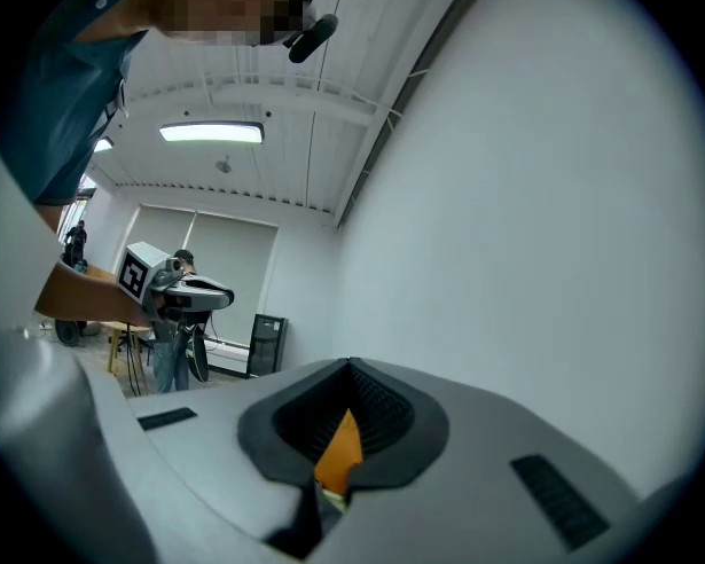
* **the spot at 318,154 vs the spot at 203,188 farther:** the spot at 203,188
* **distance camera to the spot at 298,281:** 9 ft
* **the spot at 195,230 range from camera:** 8 ft
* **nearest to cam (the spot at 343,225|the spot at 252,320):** the spot at 252,320
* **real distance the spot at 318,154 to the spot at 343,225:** 4 ft
